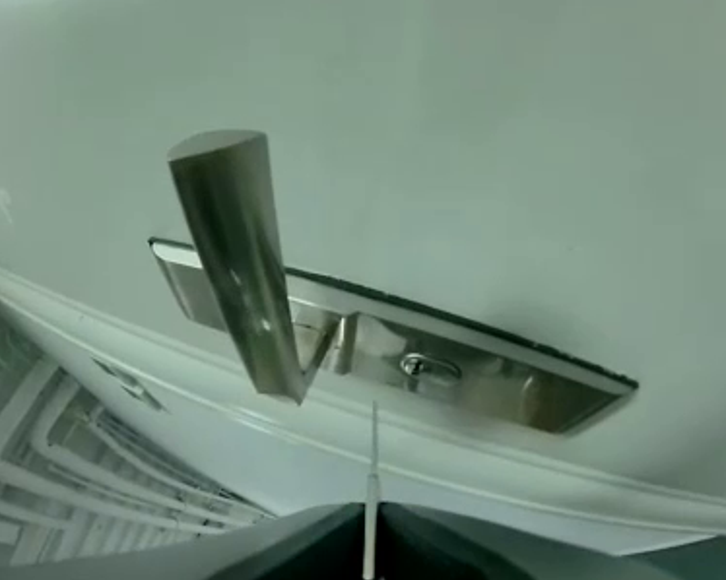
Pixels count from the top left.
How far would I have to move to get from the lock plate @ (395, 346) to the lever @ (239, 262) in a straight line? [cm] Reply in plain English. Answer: Going straight from the lock plate @ (395, 346) to the lever @ (239, 262) covers 8.9 cm.
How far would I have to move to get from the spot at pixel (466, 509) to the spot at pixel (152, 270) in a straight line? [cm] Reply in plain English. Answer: Going straight from the spot at pixel (466, 509) to the spot at pixel (152, 270) covers 54.5 cm.
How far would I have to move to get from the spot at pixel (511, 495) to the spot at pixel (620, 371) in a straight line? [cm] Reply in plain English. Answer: Going straight from the spot at pixel (511, 495) to the spot at pixel (620, 371) covers 21.2 cm.
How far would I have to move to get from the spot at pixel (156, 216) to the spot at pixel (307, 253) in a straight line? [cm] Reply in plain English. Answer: Going straight from the spot at pixel (156, 216) to the spot at pixel (307, 253) covers 9.9 cm.
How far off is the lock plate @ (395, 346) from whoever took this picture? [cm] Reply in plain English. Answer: The camera depth at the lock plate @ (395, 346) is 15.5 cm.
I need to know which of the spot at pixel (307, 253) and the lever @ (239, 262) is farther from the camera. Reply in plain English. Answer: When the spot at pixel (307, 253) and the lever @ (239, 262) are compared by camera distance, the farther is the spot at pixel (307, 253).
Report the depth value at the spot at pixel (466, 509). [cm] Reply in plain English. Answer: The z-distance from the camera to the spot at pixel (466, 509) is 38.8 cm.
